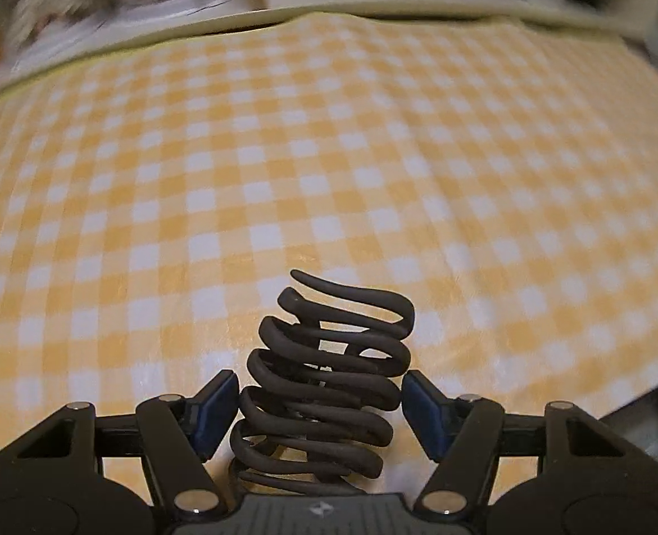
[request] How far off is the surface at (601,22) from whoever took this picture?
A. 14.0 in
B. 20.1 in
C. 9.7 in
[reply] B. 20.1 in
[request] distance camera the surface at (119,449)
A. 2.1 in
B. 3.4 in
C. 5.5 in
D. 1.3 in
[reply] B. 3.4 in
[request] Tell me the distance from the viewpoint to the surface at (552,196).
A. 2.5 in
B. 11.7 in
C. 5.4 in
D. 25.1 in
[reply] B. 11.7 in
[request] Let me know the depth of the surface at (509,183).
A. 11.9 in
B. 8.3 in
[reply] A. 11.9 in
